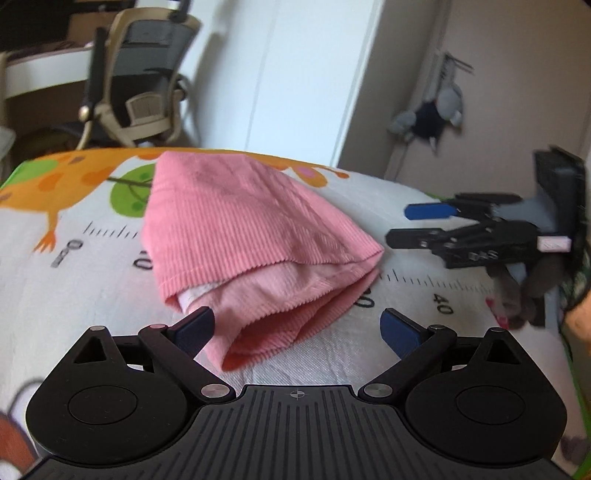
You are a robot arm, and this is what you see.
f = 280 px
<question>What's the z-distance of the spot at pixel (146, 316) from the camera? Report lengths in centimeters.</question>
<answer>17.1 cm</answer>
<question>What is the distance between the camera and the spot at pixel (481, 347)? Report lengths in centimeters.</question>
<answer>7.1 cm</answer>
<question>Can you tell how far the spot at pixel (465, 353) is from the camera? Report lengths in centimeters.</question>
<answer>8.0 cm</answer>
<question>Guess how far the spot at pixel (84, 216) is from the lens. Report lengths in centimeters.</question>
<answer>25.1 cm</answer>
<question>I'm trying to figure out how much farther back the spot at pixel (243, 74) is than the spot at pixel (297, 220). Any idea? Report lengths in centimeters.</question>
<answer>63.9 cm</answer>
